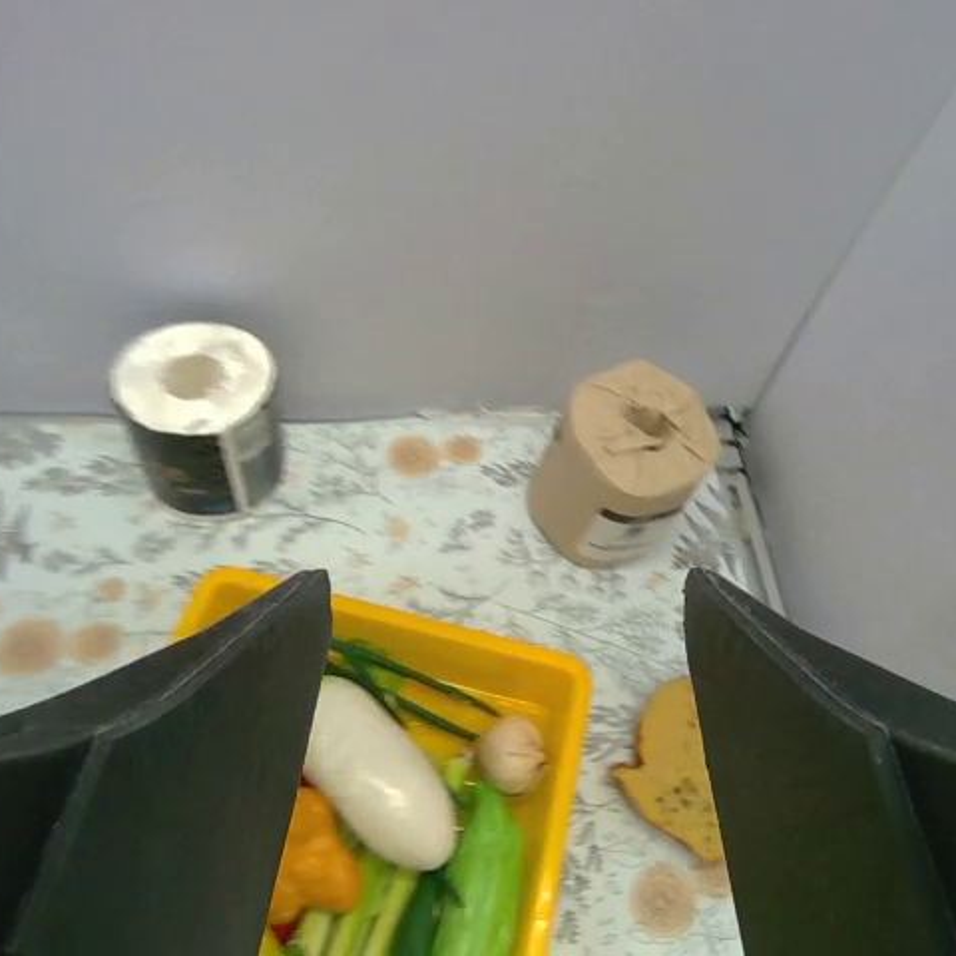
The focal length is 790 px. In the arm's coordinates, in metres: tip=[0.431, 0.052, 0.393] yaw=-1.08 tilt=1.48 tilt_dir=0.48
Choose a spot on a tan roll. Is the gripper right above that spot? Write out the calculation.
Tan roll: pixel (622, 463)
Going straight down, the gripper lands at: (430, 866)
Offset right in the picture ~ 0.106 m
Offset up in the picture ~ 0.230 m
Picture right, in the arm's axes = (cos(yaw), sin(yaw)) = (cos(-1.08), sin(-1.08)) = (0.471, -0.882)
Picture up, in the arm's axes = (-sin(yaw), cos(yaw)) = (0.882, 0.471)
Move = offset right * picture right + offset up * picture up = 0.106 * (0.471, -0.882) + 0.230 * (0.882, 0.471) = (0.253, 0.015) m
Target = tip + move = (0.431, 0.052) + (0.253, 0.015) = (0.684, 0.067) m
Length of the move = sqrt(0.253**2 + 0.015**2) = 0.253 m
Lined up (within 0.02 m)? 0.253 >= 0.02, so no
